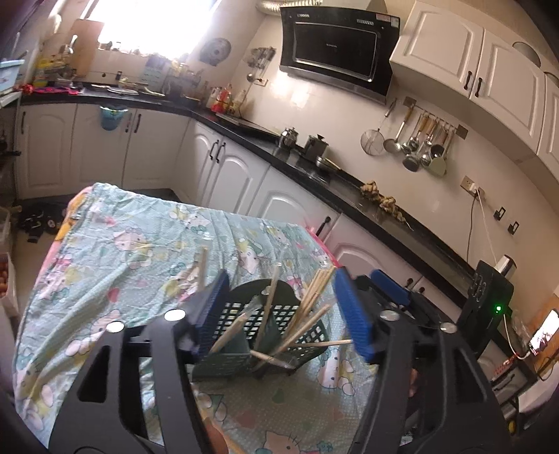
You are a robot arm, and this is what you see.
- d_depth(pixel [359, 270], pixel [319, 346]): 503 millimeters
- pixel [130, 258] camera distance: 343 millimeters
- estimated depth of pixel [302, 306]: 287 millimeters
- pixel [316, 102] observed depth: 1338 millimeters
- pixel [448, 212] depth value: 942 millimeters
